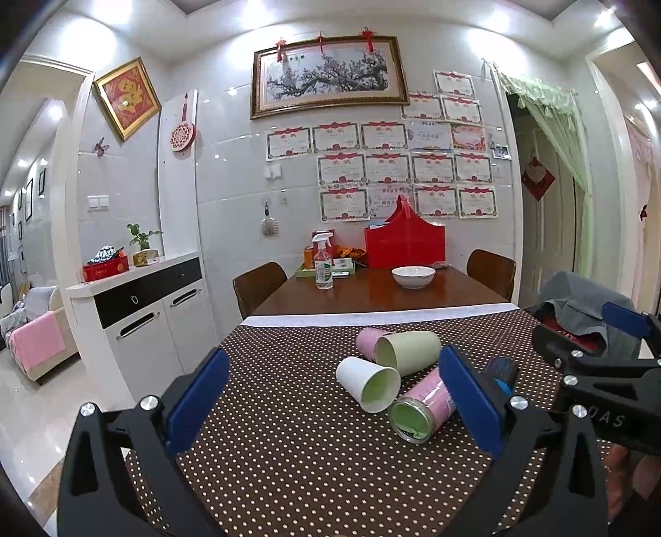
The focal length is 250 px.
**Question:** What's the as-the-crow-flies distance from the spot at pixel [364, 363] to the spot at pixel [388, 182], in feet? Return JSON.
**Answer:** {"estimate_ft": 4.1}

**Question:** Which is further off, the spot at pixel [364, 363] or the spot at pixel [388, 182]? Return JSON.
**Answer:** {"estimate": "spot at pixel [388, 182]"}

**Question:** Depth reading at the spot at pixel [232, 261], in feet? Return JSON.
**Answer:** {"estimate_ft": 5.1}

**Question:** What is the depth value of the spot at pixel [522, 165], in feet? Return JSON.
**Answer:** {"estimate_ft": 6.0}

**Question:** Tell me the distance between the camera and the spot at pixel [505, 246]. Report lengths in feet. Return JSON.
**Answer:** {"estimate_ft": 4.5}

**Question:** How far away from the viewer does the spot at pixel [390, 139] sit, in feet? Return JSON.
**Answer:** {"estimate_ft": 4.3}

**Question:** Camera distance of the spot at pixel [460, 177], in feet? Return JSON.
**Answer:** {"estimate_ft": 4.3}

